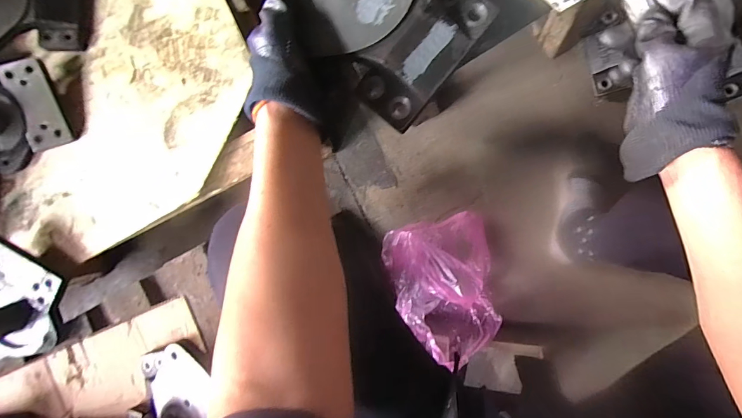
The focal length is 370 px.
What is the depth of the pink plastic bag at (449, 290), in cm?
63.5
